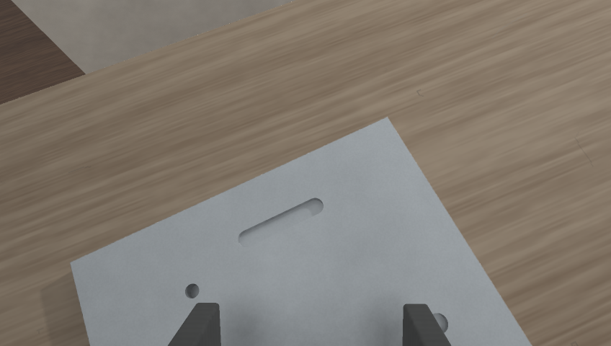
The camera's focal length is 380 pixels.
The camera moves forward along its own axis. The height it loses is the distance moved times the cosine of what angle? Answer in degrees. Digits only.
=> 20
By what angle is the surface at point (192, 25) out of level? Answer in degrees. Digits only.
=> 90
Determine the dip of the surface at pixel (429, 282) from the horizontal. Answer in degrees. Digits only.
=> 0
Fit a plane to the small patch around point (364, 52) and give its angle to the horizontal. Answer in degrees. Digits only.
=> 0
